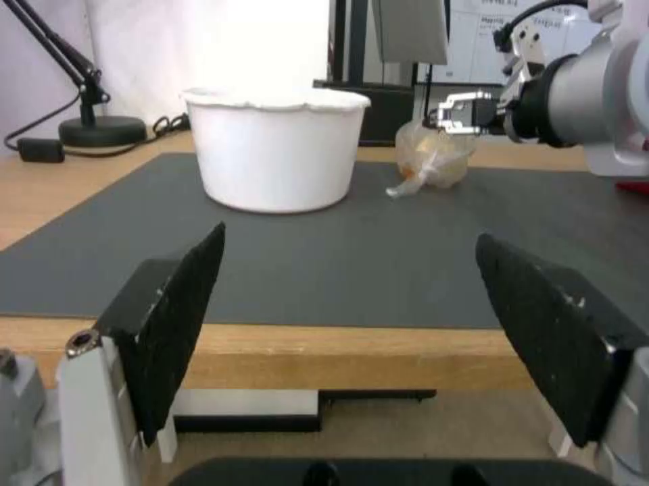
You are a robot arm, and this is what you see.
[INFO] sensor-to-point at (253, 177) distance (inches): 14.2
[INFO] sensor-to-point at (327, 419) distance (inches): 47.0
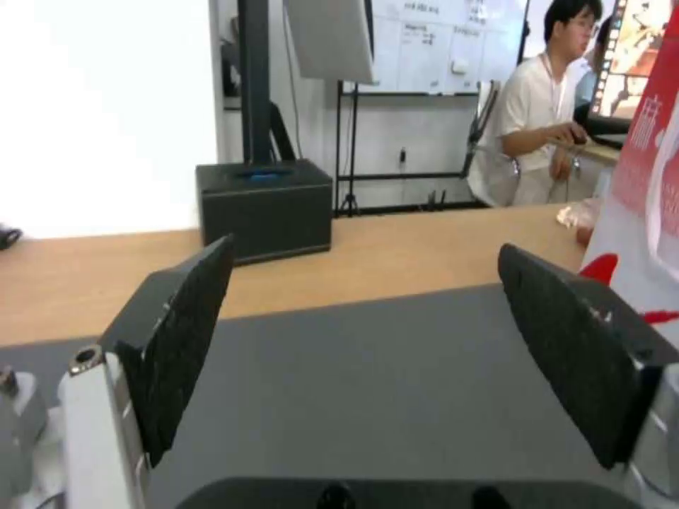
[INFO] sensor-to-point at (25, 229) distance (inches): 22.0
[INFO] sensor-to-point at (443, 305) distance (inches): 18.6
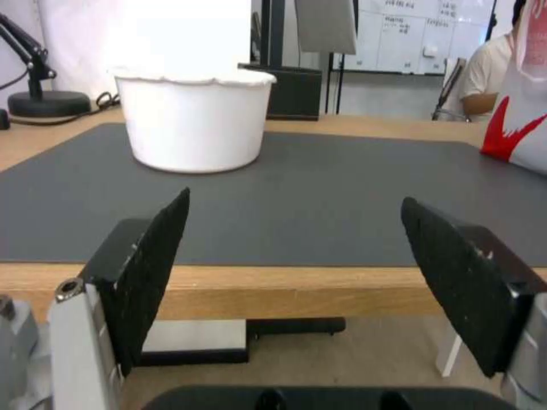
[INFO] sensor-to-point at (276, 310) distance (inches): 8.6
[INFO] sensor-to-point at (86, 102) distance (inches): 24.9
